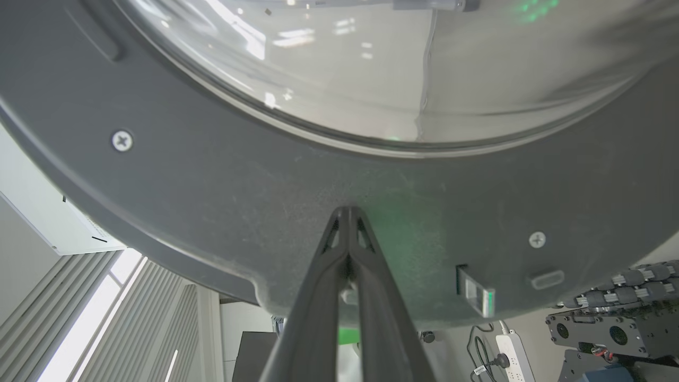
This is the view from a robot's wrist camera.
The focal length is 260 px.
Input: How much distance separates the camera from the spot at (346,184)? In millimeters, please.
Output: 125 mm.
